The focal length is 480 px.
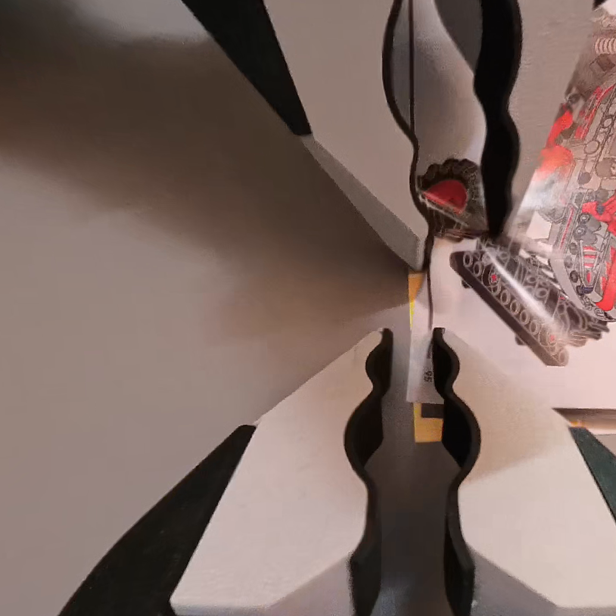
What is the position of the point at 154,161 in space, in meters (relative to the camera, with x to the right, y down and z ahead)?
(-0.051, -0.051, 0.202)

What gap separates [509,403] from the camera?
3.64 inches

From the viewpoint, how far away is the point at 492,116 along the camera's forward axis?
126 millimetres

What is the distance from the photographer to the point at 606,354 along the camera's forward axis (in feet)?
0.44

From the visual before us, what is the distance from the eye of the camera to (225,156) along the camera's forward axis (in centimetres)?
19.6

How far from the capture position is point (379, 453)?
0.14 meters

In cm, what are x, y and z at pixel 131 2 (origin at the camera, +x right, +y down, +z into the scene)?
(-6.4, -11.9, 23.4)

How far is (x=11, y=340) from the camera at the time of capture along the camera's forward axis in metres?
0.19

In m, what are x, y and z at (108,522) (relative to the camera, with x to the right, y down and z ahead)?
(-0.058, 0.067, 0.155)

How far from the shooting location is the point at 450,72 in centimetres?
18.8

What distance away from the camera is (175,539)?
7.4cm

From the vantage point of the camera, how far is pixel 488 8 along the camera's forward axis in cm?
11.6
